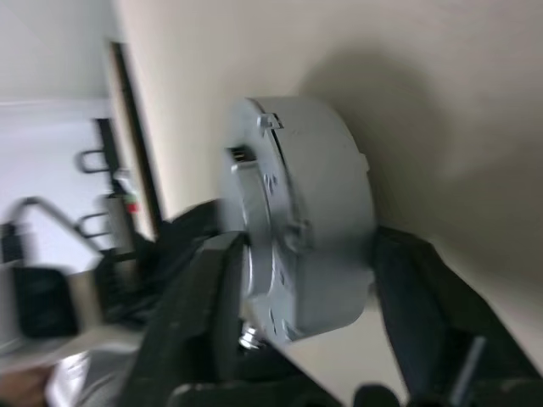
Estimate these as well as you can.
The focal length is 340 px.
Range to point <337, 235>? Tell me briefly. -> Point <337, 235> is at a depth of 0.094 m.
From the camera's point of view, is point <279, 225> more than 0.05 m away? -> Yep.
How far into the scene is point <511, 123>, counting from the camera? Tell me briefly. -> The depth of point <511, 123> is 0.079 m.
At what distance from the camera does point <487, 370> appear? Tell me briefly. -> Along the camera's viewing axis, point <487, 370> is 0.062 m out.
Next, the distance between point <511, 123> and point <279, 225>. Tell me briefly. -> The distance separating point <511, 123> and point <279, 225> is roughly 0.064 m.
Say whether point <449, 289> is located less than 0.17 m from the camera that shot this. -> Yep.
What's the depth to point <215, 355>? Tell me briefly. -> Point <215, 355> is at a depth of 0.067 m.
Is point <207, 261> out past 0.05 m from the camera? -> Yep.
